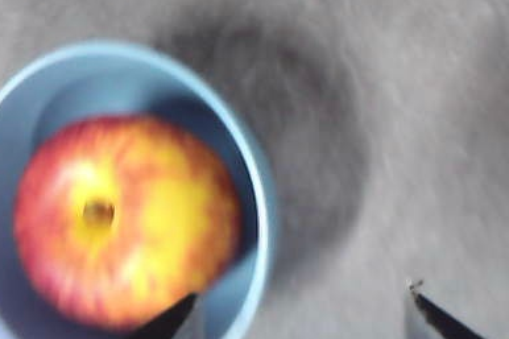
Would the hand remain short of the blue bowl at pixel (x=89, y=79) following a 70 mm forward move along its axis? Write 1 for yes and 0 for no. 1
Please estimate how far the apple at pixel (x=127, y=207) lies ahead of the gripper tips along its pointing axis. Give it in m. Along the tool axis, the apple at pixel (x=127, y=207) sits beyond the tool tip by 0.060 m.
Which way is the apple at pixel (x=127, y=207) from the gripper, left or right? To reach the apple at pixel (x=127, y=207), the hand has to go left.
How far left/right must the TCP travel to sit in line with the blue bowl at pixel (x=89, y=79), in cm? Relative to the jaws, the side-to-side position of the blue bowl at pixel (x=89, y=79) is 8.1 cm left.
